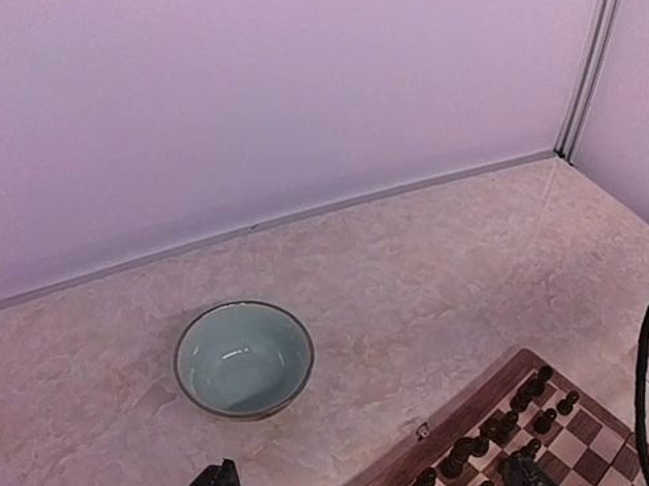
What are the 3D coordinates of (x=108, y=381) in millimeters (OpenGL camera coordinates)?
(-219, -136, -422)

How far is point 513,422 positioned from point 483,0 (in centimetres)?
54.7

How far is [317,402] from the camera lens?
1.368ft

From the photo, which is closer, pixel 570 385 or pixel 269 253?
pixel 570 385

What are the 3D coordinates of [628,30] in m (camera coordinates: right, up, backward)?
(0.533, 0.388, -0.648)

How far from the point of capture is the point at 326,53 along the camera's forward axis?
0.533m

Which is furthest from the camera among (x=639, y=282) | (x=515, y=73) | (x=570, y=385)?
(x=515, y=73)

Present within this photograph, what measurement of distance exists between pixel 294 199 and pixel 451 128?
10.78 inches

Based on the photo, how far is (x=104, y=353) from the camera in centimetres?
44.8

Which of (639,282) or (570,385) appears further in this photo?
(639,282)

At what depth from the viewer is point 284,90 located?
540 millimetres

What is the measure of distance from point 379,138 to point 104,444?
1.702 ft

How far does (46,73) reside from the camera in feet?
1.307

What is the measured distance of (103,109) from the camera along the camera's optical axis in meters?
0.454

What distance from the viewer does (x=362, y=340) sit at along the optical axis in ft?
1.559

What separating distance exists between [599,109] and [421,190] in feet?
1.396

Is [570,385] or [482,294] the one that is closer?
[570,385]

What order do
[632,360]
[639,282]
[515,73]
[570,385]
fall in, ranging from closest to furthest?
1. [570,385]
2. [632,360]
3. [639,282]
4. [515,73]

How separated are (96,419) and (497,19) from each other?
71.9cm

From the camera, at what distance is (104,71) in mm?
429

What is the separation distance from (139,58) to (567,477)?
0.574 metres

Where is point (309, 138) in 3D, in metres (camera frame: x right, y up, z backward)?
(-0.021, 0.136, -0.601)

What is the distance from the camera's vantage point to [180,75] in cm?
47.2
